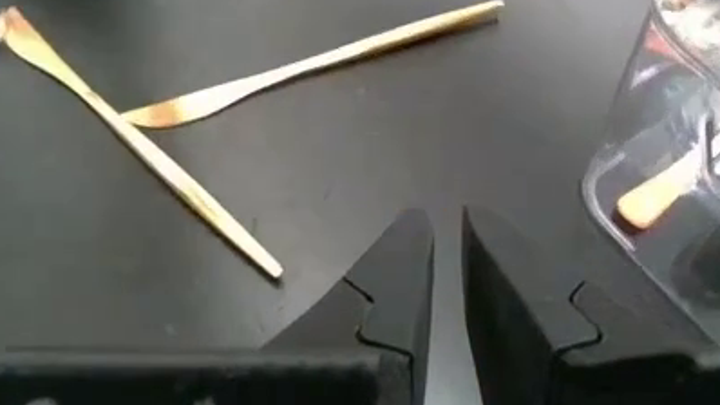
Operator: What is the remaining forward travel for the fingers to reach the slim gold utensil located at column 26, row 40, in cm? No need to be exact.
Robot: About 21 cm.
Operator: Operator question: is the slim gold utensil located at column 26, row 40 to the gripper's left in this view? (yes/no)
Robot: Yes.
